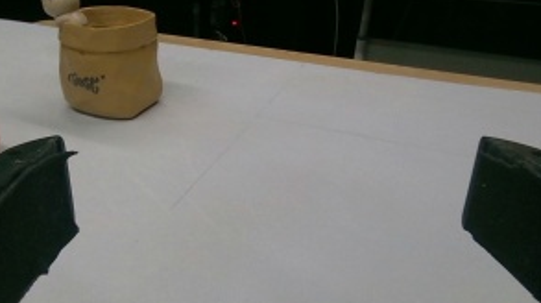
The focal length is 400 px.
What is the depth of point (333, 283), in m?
0.185
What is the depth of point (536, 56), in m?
1.401
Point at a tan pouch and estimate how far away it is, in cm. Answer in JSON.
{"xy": [111, 74], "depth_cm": 30.8}
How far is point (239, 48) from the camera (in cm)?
54.1
